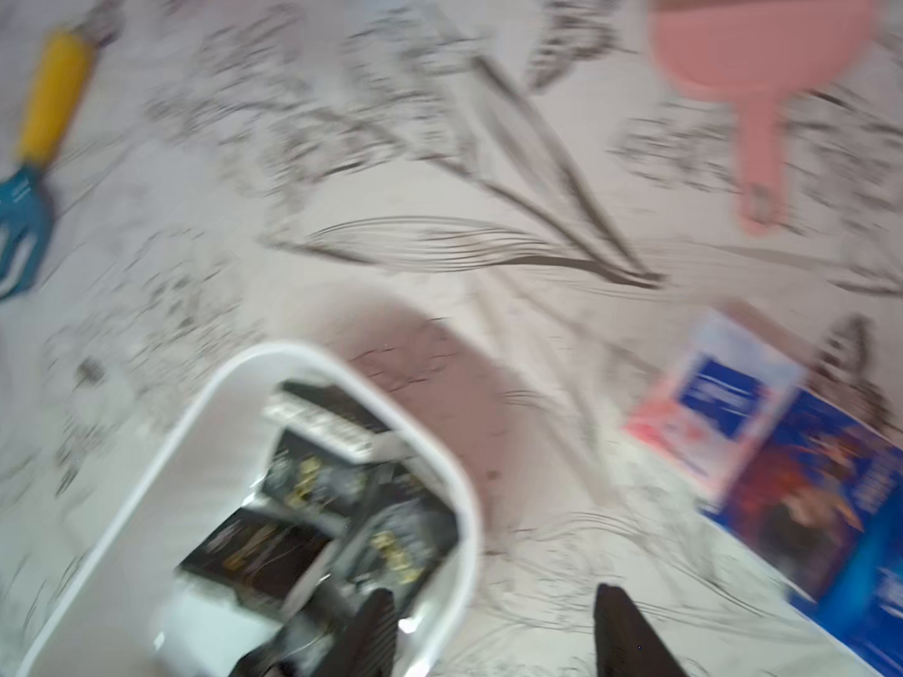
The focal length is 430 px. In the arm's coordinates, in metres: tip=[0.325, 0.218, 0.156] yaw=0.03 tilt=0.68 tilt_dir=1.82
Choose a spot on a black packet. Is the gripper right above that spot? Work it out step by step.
Black packet: at (260, 556)
Spot straight below the gripper: (544, 523)
Offset right in the picture ≈ -0.149 m
Offset up in the picture ≈ -0.016 m
Picture right, in the arm's axes = (cos(yaw), sin(yaw)) = (cos(0.03), sin(0.03)) = (1.000, 0.030)
Picture up, in the arm's axes = (-sin(yaw), cos(yaw)) = (-0.030, 1.000)
Move = offset right × picture right + offset up × picture up = -0.149 × (1.000, 0.030) + (-0.016) × (-0.030, 1.000) = (-0.149, -0.020) m
Target = tip + move = (0.325, 0.218) + (-0.149, -0.020) = (0.176, 0.198) m
Distance to move = √((-0.149)² + (-0.020)²) = 0.150 m
Lined up (within 0.02 m)? 0.150 ≥ 0.02, so no
